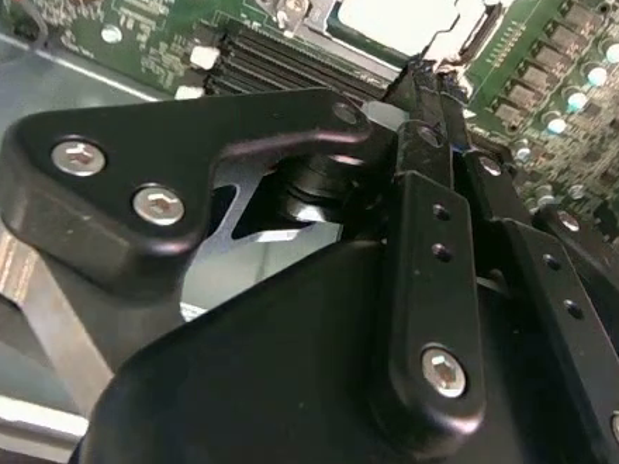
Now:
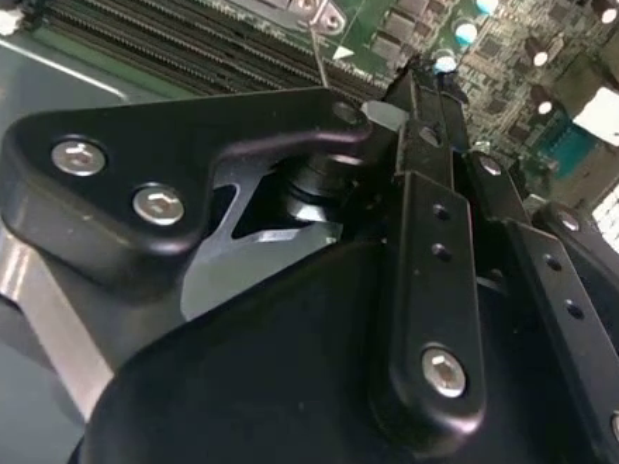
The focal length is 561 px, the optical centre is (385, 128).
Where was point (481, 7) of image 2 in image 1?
[591, 80]
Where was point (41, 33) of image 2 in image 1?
hidden
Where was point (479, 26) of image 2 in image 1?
[585, 93]
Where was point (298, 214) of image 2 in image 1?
moved
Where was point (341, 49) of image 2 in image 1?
[465, 112]
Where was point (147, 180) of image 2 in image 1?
on the gripper
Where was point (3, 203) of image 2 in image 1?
on the gripper
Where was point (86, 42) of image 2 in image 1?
hidden
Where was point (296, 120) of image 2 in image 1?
on the gripper
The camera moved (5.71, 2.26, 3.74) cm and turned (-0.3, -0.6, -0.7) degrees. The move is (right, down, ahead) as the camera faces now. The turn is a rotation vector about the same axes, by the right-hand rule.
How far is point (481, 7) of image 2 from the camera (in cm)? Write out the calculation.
Match in image 1: (591, 80)
Lens distortion: small
Corrected for the turn = (591, 80) rotated by (0.3, 0.6, 0.7) degrees = (598, 79)
Disparity in x = 598 − 481 = 117 px
Pixels from centre = 598 − 385 = 213 px
Depth = (focal length × move right − pixels from centre × move ahead) / disparity = (561 × 5.71 − 213 × 3.74) / 117 = (3203.31 − 796.62) / 117 = 2406.69 / 117 = 20.6 cm
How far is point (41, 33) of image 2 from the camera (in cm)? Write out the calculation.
Match in image 1: hidden, so can't triangulate
Estimated depth ≈ 21.4 cm
